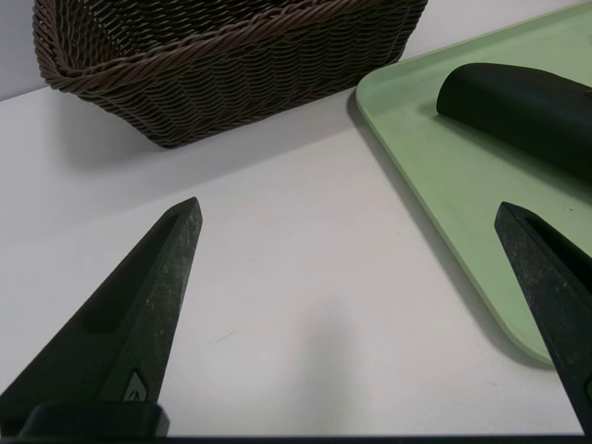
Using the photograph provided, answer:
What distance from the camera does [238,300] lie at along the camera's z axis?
0.256 meters

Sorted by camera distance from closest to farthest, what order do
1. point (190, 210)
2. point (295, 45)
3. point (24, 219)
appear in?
point (190, 210) → point (295, 45) → point (24, 219)

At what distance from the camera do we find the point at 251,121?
34.9 centimetres

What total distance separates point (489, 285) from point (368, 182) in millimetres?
110

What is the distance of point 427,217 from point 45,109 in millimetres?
390

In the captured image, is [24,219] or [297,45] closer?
[297,45]

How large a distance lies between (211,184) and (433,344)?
20.0 centimetres

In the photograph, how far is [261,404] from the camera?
0.714ft

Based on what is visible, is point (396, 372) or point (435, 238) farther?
point (435, 238)

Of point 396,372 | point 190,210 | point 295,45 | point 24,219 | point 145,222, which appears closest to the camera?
point 190,210

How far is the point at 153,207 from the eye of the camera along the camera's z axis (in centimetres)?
31.3

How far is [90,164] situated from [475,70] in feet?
1.057

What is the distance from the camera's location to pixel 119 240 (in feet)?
0.985

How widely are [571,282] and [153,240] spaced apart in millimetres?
96

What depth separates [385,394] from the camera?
0.687 ft

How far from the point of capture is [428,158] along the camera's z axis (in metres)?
0.293

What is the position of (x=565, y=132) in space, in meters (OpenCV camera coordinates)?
(0.171, -0.057, 0.242)

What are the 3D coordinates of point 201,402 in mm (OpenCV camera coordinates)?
(-53, 101, 224)

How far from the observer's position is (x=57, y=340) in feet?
0.235

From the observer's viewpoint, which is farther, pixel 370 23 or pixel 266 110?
pixel 266 110

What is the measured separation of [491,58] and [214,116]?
0.248 m

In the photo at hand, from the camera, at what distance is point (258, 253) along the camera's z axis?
0.273 meters

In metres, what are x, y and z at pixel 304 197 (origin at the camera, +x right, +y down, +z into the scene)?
(0.007, -0.018, 0.295)
